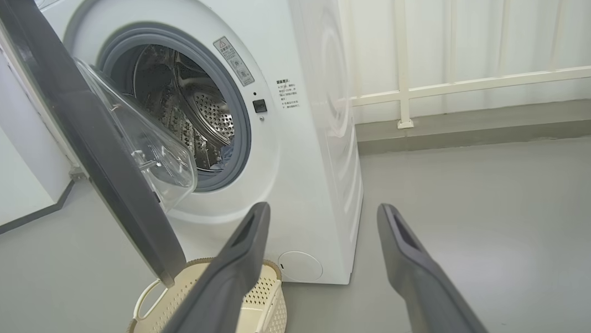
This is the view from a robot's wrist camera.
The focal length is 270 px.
> The spot at pixel (112, 95) closer than 900 millimeters to the lens?
(1) Yes
(2) No
1
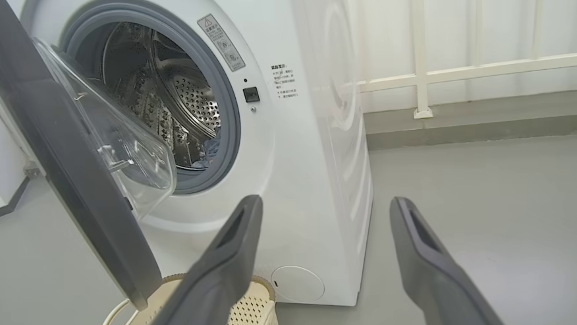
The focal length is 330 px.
> The spot at pixel (371, 39) closer than 830 millimeters to the lens?
(1) No
(2) Yes
1
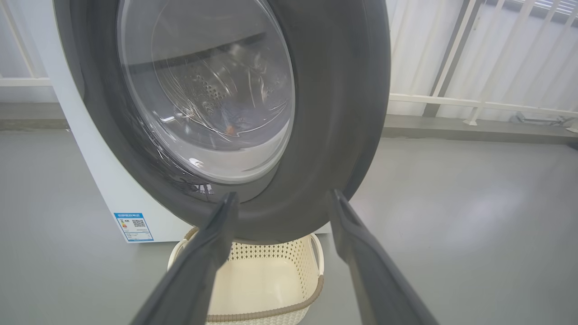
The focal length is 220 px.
> The spot at pixel (105, 35) closer than 100 millimeters to the lens?
(1) Yes
(2) No
2
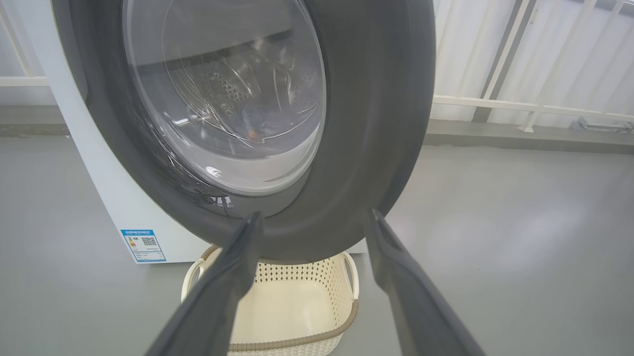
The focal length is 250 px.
> The spot at pixel (129, 172) closer than 200 millimeters to the lens?
(1) Yes
(2) No
2
